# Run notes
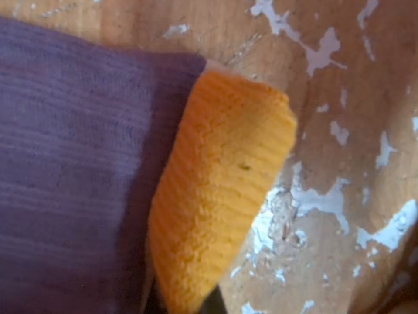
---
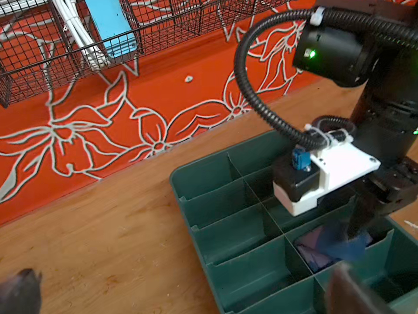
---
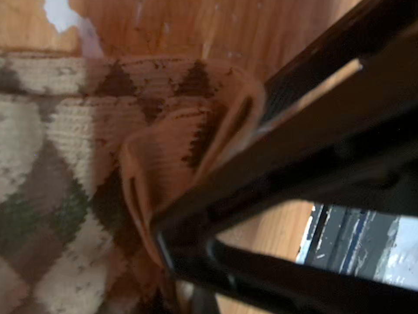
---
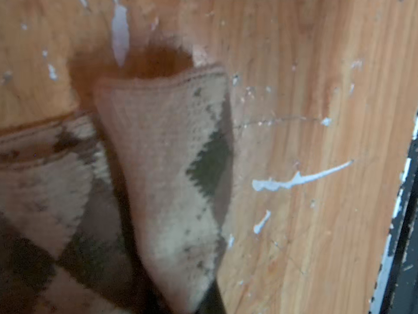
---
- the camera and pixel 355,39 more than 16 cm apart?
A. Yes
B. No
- B. No
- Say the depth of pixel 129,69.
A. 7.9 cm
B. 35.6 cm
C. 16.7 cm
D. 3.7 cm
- A. 7.9 cm
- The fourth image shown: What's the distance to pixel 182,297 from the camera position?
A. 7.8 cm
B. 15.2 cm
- A. 7.8 cm
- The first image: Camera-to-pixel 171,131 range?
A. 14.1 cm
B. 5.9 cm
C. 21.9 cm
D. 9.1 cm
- D. 9.1 cm
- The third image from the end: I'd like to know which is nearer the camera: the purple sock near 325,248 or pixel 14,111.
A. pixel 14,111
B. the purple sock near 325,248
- B. the purple sock near 325,248
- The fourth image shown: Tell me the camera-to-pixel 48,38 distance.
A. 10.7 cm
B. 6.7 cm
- B. 6.7 cm
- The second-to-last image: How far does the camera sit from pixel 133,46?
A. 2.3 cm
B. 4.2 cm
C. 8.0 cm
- C. 8.0 cm
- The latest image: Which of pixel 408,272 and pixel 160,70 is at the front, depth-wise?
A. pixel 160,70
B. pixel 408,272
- A. pixel 160,70
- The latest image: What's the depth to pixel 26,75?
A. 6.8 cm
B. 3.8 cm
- A. 6.8 cm
